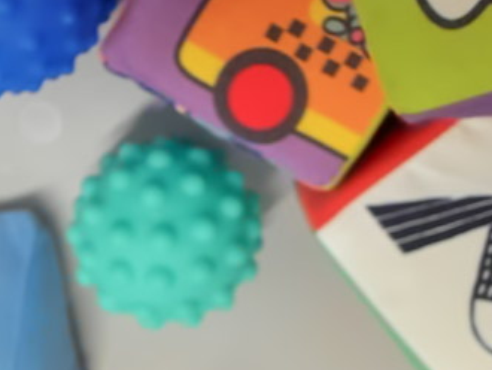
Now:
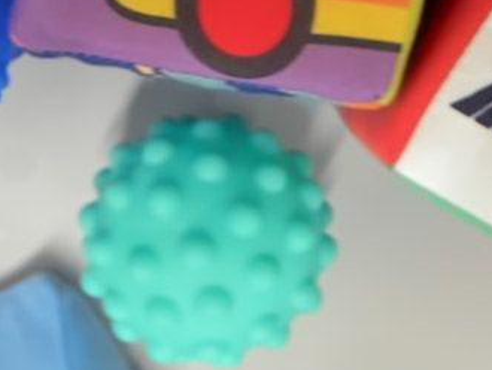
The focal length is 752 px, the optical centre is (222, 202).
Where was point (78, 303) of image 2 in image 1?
[47, 243]
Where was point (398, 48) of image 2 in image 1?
[346, 159]
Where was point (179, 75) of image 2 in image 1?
[201, 121]
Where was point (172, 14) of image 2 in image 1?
[213, 83]
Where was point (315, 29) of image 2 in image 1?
[299, 127]
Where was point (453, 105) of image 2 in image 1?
[367, 207]
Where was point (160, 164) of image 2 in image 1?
[158, 168]
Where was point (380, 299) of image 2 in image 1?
[272, 320]
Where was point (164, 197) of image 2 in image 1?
[153, 192]
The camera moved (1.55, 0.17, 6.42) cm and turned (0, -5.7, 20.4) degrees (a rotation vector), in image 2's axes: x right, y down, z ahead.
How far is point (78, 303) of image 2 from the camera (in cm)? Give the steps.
Same point in image 1: (47, 243)
Lens distortion: small
Corrected for the turn = (47, 243) rotated by (0, 5.7, -20.4) degrees = (147, 287)
Shift in x = 147 - 78 = 69 px
Pixels from centre = 147 - 222 = -75 px
Depth = (focal length * move right - pixels from centre * move ahead) / shift = (752 * 1.55 - (-75) * 6.42) / 69 = (1165.6 - (-481.5)) / 69 = 1647.1 / 69 = 23.9 cm
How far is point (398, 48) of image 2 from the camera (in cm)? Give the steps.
Same point in image 1: (346, 159)
Lens distortion: small
Corrected for the turn = (346, 159) rotated by (0, 5.7, -20.4) degrees = (399, 103)
Shift in y = 103 - 48 = 55 px
Pixels from centre = 103 - 202 = -99 px
Depth = (focal length * move down - pixels from centre * move ahead) / shift = (752 * 0.17 - (-99) * 6.42) / 55 = (127.84 - (-635.58)) / 55 = 763.42 / 55 = 13.9 cm
